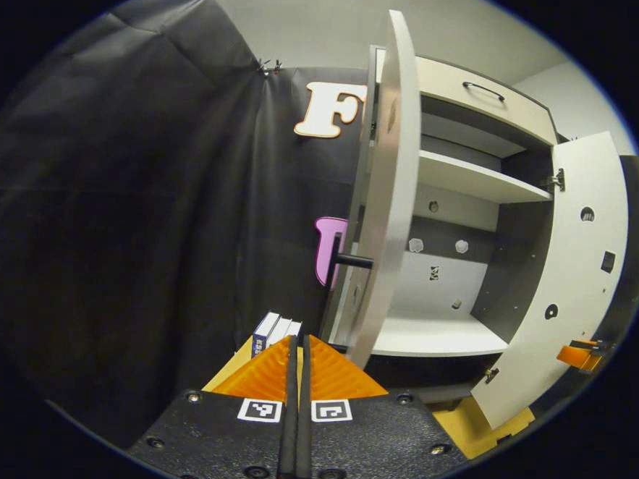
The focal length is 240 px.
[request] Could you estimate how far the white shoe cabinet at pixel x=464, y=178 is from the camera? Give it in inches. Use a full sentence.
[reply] In this image, the depth of the white shoe cabinet at pixel x=464, y=178 is roughly 16.8 inches.
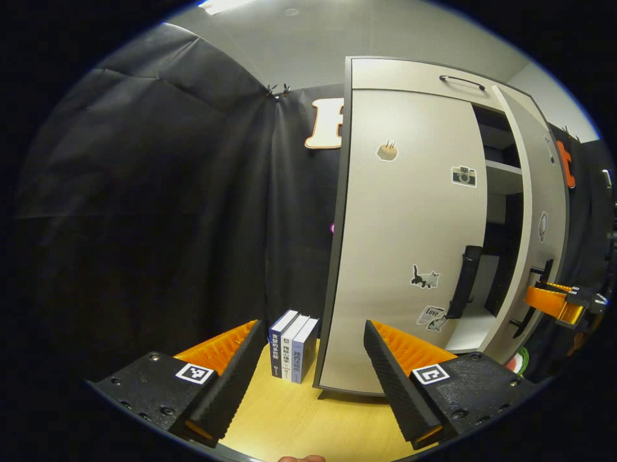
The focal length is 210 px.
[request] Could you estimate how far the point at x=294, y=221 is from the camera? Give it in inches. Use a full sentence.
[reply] In this image, the depth of the point at x=294, y=221 is roughly 32.6 inches.
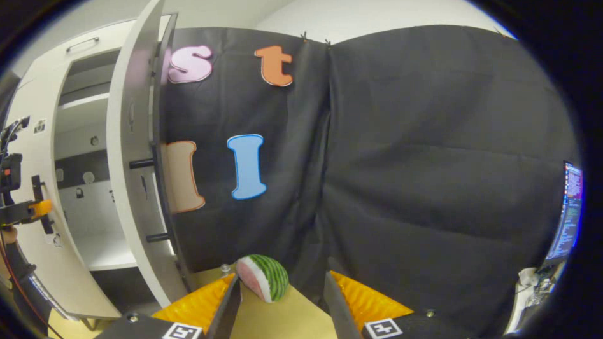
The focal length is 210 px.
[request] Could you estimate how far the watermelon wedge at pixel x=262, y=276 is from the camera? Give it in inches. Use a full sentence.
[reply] In this image, the depth of the watermelon wedge at pixel x=262, y=276 is roughly 25.0 inches.
